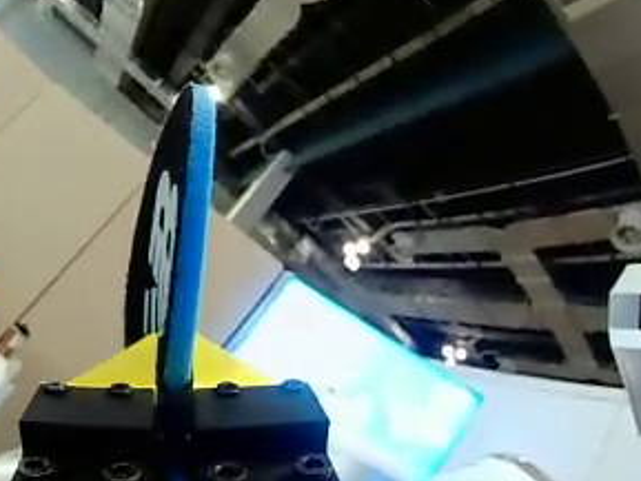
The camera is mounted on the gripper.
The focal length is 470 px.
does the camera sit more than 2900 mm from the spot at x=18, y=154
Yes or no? no
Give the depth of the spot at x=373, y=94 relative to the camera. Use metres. around 4.572 m
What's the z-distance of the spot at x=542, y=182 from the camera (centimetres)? around 430.3 cm
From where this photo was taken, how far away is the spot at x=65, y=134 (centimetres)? around 204.5 cm
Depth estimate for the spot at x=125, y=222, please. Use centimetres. around 210.7 cm
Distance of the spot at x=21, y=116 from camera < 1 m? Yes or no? no
